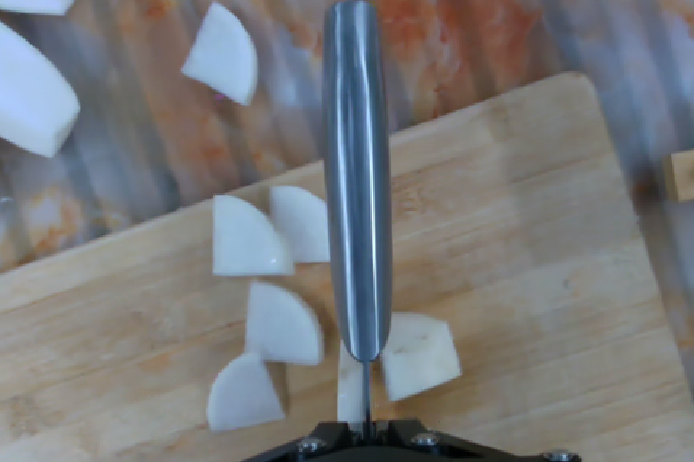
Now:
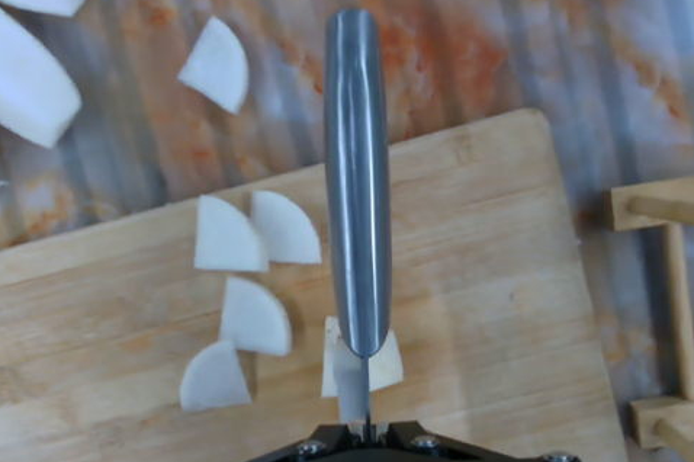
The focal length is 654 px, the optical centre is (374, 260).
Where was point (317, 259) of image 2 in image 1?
hidden
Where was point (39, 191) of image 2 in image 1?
[45, 205]
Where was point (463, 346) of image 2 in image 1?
[515, 342]
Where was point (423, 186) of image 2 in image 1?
[457, 167]
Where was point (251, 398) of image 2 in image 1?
[285, 414]
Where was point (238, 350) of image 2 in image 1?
[266, 362]
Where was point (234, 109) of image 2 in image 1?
[245, 100]
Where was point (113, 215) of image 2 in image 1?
[124, 225]
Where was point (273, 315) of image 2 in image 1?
[302, 321]
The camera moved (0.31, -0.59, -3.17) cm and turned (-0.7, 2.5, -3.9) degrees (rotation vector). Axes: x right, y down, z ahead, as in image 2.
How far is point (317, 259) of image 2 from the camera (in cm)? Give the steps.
In image 1: hidden, so can't triangulate
Depth ≈ 32.9 cm
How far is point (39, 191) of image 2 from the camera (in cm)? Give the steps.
In image 1: (45, 205)
Lens distortion: small
Corrected for the turn = (45, 205) rotated by (0.7, -2.5, 3.9) degrees = (13, 172)
Shift in x = 13 − 39 = -26 px
Pixels from centre = 13 − 374 = -361 px
Depth = (focal length × move right − pixels from centre × move ahead) ÷ shift = (654 × 0.31 − (-361) × (-3.17)) ÷ (-26) = (202.74 − 1144.37) ÷ (-26) = -941.63 ÷ (-26) = 36.2 cm
